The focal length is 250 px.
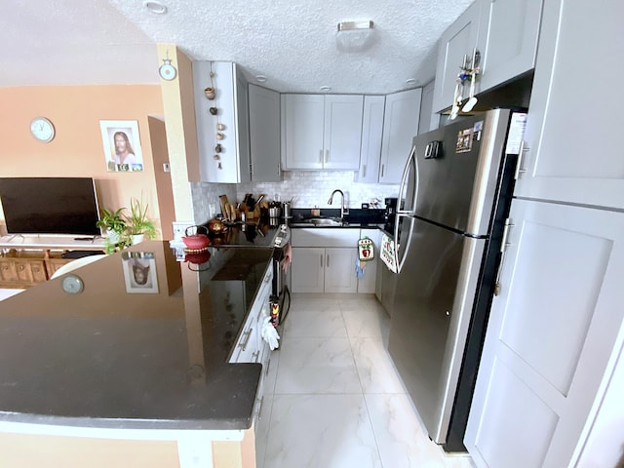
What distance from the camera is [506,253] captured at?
102 centimetres

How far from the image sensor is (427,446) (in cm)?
134

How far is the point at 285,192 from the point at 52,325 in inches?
99.2

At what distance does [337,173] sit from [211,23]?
195 centimetres

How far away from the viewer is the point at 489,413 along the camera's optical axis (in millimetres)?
1103

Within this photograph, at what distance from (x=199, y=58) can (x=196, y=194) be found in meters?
1.00

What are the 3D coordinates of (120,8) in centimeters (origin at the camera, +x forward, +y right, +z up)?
(125, -97, 114)

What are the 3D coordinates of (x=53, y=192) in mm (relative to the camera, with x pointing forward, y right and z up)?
(2869, -2999, 480)

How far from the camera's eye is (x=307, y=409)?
5.05 ft

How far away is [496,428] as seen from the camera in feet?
3.49

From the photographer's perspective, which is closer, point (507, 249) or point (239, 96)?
point (507, 249)

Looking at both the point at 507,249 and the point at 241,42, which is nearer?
the point at 507,249

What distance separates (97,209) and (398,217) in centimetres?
333

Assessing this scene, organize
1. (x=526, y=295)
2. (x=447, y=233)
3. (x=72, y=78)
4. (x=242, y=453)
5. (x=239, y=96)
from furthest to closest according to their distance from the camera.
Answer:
(x=72, y=78)
(x=239, y=96)
(x=447, y=233)
(x=526, y=295)
(x=242, y=453)

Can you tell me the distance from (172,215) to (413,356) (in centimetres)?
329

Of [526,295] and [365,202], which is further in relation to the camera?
[365,202]

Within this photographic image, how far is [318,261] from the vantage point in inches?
109

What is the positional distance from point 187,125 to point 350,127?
164 centimetres

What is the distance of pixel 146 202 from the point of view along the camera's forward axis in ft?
9.73

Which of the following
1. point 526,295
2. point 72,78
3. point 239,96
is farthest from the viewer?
point 72,78

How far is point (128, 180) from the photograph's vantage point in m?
2.92

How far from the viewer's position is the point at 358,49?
1654 mm

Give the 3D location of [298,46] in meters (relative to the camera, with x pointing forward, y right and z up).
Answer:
(1.64, -0.09, 1.24)
